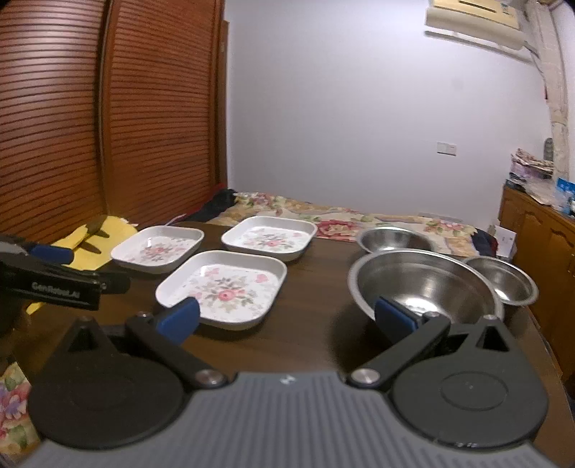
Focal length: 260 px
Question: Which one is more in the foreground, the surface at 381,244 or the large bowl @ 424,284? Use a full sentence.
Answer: Of the large bowl @ 424,284 and the surface at 381,244, the one nearer the lens is the large bowl @ 424,284.

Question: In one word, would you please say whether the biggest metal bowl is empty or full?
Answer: Empty

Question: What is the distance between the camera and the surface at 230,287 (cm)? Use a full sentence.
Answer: The estimated depth of the surface at 230,287 from the camera is 34.3cm.

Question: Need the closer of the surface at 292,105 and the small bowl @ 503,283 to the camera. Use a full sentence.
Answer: In this photo, of the surface at 292,105 and the small bowl @ 503,283, the one closer to the camera is the small bowl @ 503,283.

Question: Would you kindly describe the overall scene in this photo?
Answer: Several metal bowls and white dishes with a pink floral pattern sit on a dark brown table, with a patterned cloth towards the back. Black gripper parts fill the bottom of the view, and another black device is at the left edge. Behind the table are pale walls, brown slatted panels and a wooden cabinet.

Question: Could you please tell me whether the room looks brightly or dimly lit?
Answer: The room looks brightly lit, with pale walls and clear visibility.

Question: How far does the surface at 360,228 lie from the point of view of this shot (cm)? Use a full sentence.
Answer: The distance between the lens and the surface at 360,228 is 128.3cm.

